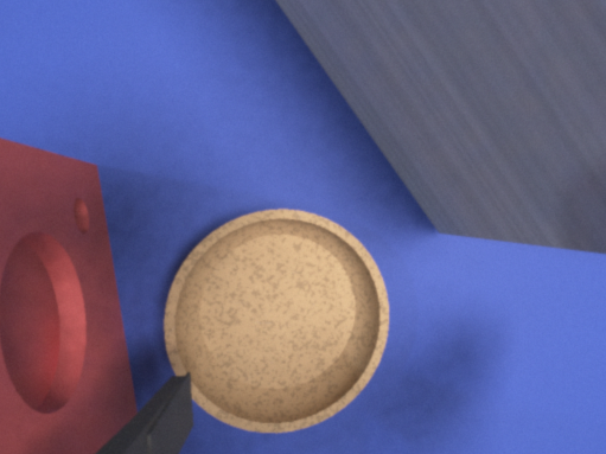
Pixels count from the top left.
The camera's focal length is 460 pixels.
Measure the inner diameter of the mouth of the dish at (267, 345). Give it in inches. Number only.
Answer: 2.4
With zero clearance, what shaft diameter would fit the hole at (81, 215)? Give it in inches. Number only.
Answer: 0.4
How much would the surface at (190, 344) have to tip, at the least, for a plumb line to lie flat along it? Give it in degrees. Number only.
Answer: 26
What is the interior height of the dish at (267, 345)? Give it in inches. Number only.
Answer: 0.5
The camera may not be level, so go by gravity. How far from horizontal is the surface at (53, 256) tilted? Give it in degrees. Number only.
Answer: 42
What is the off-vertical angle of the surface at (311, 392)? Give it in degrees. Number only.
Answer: 31
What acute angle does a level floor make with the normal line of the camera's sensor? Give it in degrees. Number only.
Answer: 85
